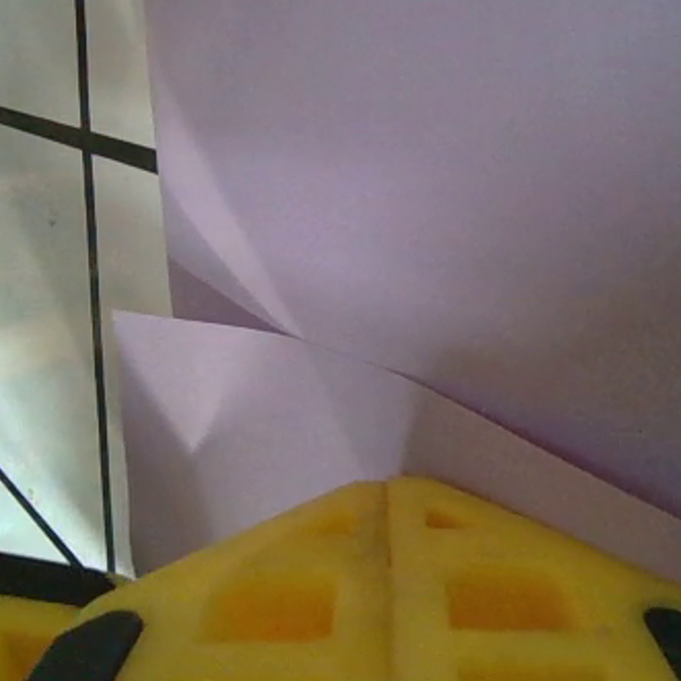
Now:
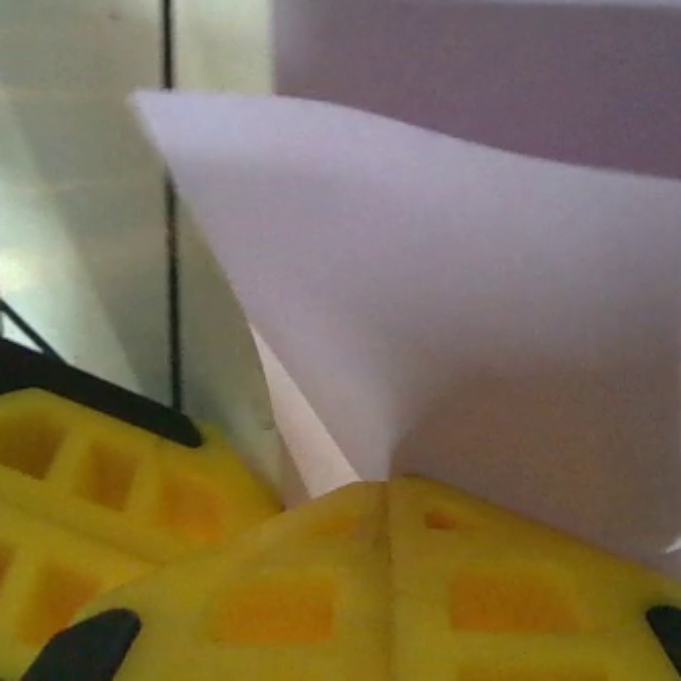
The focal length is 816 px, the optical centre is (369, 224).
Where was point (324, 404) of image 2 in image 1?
hidden
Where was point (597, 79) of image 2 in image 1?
[362, 357]
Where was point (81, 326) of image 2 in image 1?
[32, 461]
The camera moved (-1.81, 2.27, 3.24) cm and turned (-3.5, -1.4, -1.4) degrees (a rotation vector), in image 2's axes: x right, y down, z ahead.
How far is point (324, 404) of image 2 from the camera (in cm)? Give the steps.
In image 1: hidden, so can't triangulate
Depth by eye ≈ 10.9 cm
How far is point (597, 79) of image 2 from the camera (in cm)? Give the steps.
In image 1: (362, 357)
Lens distortion: small
With the camera's turn undone = (362, 357) rotated by (3.5, 1.4, 1.4) degrees = (379, 306)
Parallax in y = 306 - 79 = 227 px
Pixels from centre = 306 - 224 = 82 px
Depth = (focal length * move down - pixels from centre * move ahead) / parallax = (816 * 2.27 - 82 * 3.24) / 227 = (1852.32 - 265.68) / 227 = 1586.64 / 227 = 7.0 cm
